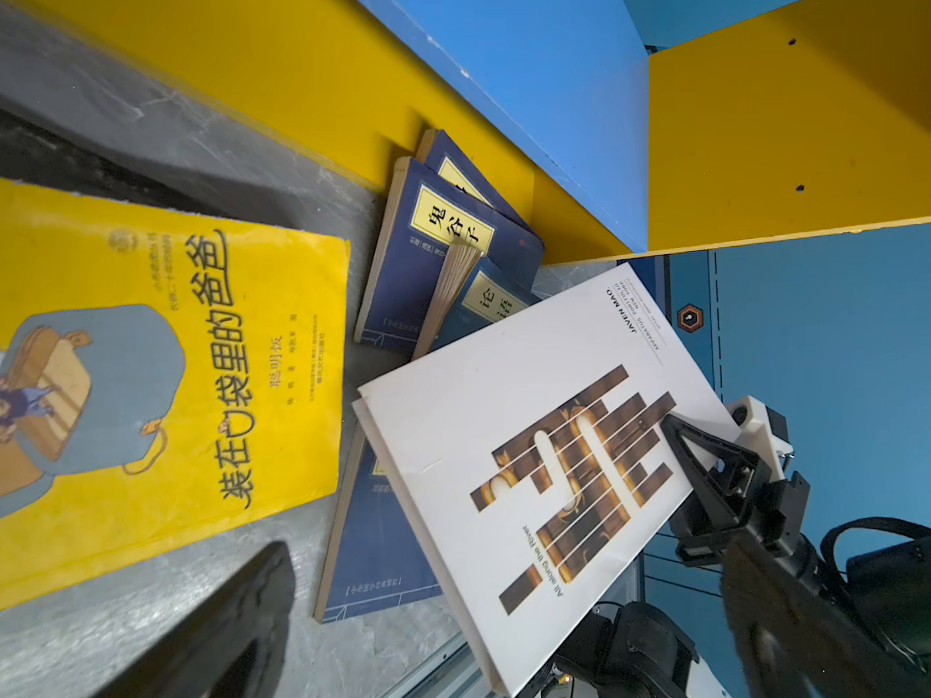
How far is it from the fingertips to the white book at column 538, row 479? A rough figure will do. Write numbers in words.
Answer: nineteen centimetres
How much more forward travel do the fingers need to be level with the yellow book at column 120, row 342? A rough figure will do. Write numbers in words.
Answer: ten centimetres
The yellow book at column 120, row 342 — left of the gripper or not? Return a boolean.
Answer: true
